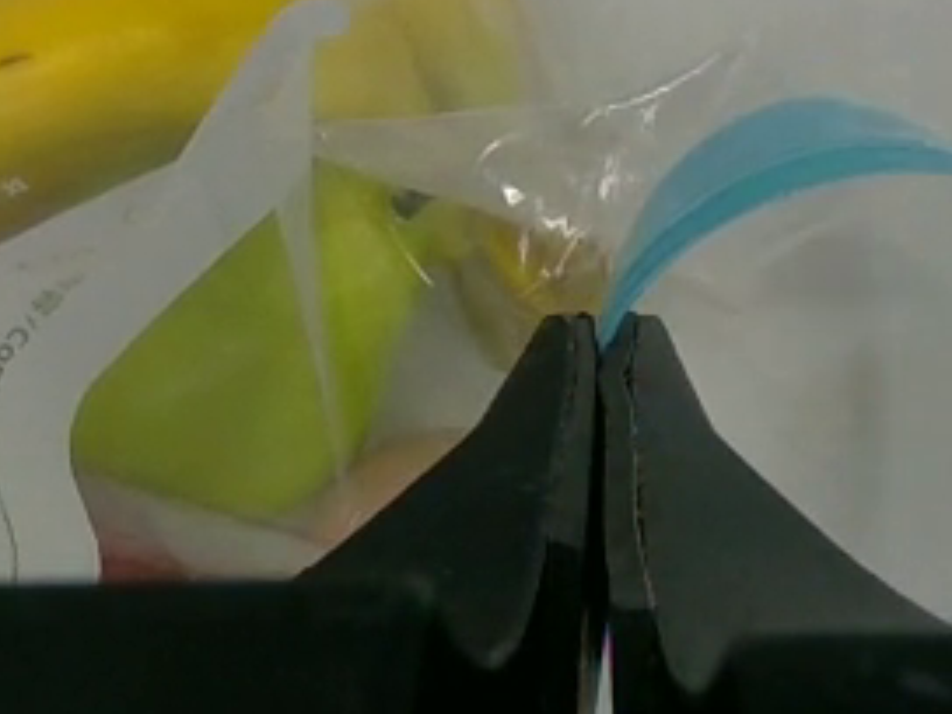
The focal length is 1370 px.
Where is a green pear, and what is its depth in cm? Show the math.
Location: (204, 418)
Endpoints: (152, 491), (422, 221)
Apparent span = sqrt((422 - 152)^2 + (491 - 221)^2) = 382 px
Actual span ≈ 7.0 cm
Depth = focal length * actual span / apparent span = 1370 * 7.0 / 382 = 25.1 cm
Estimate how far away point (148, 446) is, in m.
0.239
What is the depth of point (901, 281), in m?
0.350
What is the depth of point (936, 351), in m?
0.350
